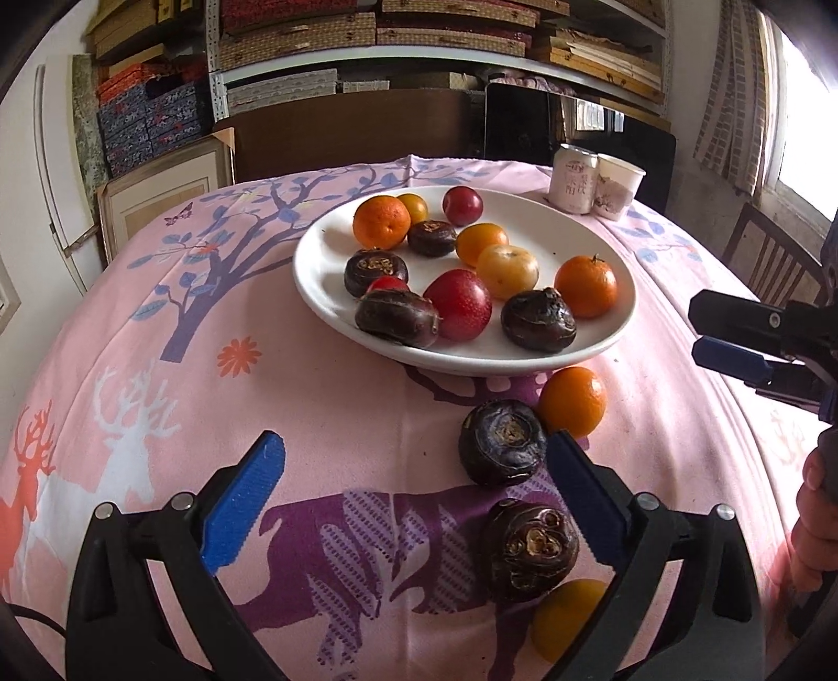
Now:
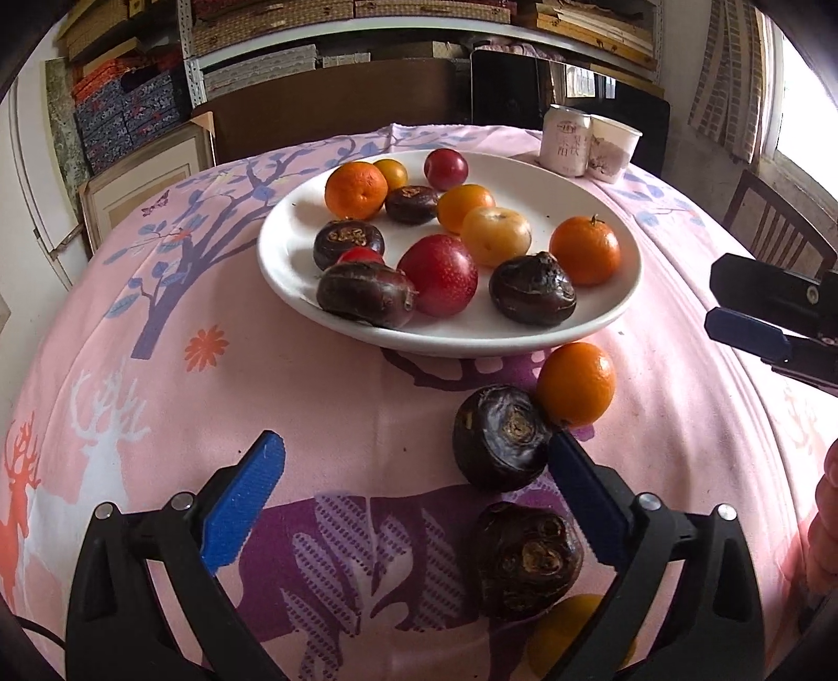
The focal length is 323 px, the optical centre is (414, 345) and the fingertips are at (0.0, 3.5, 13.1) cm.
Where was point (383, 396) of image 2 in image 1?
[407, 407]
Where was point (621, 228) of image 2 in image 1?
[619, 266]
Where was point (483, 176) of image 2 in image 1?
[496, 213]
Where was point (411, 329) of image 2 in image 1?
[435, 349]
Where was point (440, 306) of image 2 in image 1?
[459, 331]
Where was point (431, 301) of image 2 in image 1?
[451, 327]
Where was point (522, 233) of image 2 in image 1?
[531, 270]
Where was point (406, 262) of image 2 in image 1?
[431, 292]
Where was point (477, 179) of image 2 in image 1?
[491, 216]
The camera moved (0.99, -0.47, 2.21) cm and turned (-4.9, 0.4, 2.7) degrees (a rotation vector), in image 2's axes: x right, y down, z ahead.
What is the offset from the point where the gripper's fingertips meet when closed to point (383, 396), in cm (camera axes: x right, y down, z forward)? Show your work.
In image 1: (407, 407)
Lens distortion: small
Without the rotation = (407, 407) rotated by (4.9, -0.4, -2.7) degrees = (407, 379)
Disparity in x = 407 - 383 = 24 px
Pixels from centre = 407 - 414 = -7 px
Depth = (focal length · move right - pixels from centre · move ahead) / disparity = (323 · 0.99 - (-7) · 2.21) / 24 = (319.77 - (-15.47)) / 24 = 335.24 / 24 = 14.0 cm
Right of the camera = (x - centre x) · depth / focal length = (383 - 414) · 14.0 / 323 = -1.3 cm
Down from the camera = (y - centre y) · depth / focal length = (396 - 345) · 14.0 / 323 = 2.2 cm
Offset = (right, down, depth) - fingertips = (-1.3, 2.2, 14.0) - (0.0, 3.5, 13.1) = (-1.3, -1.3, 0.9) cm
Would the fingertips close on that exact spot? maybe
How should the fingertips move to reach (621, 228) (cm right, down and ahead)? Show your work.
In image 1: (619, 266)
Lens distortion: too large to triangulate
Depth by eye ≈ 18.7 cm
Right of the camera ≈ 14.9 cm
Down from the camera ≈ -8.4 cm
Offset = (right, down, depth) - fingertips = (14.9, -8.4, 18.7) - (0.0, 3.5, 13.1) = (14.9, -11.9, 5.6) cm
Would the fingertips close on that exact spot? no
